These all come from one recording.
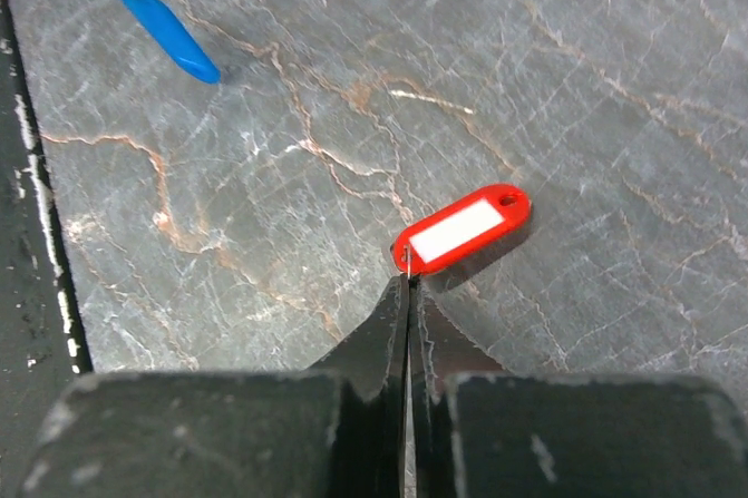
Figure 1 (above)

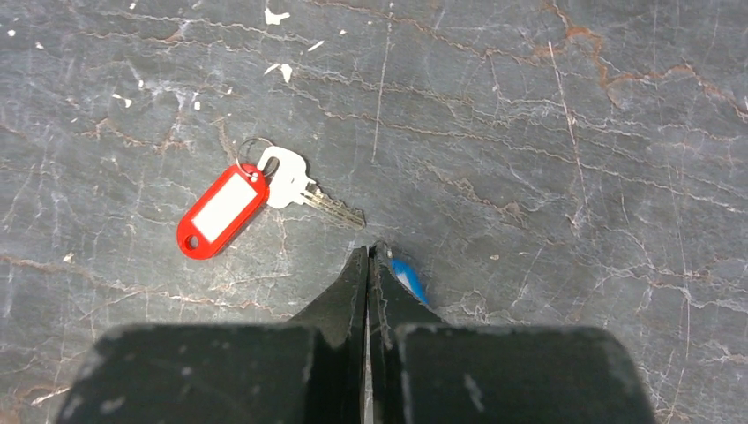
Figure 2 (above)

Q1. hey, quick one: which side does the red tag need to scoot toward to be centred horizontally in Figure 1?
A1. left

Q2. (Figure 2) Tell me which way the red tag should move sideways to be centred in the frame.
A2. right

